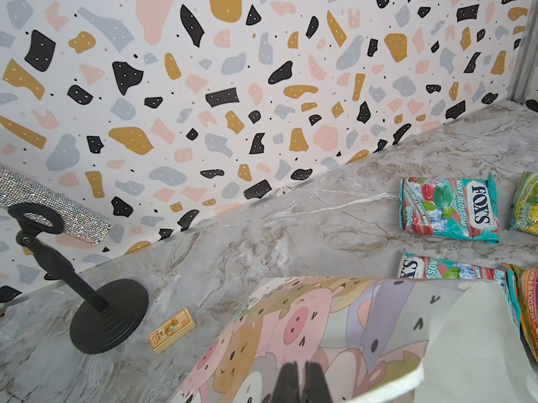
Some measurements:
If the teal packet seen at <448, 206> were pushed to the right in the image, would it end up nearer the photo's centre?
no
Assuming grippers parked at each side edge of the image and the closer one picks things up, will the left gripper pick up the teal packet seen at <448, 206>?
no
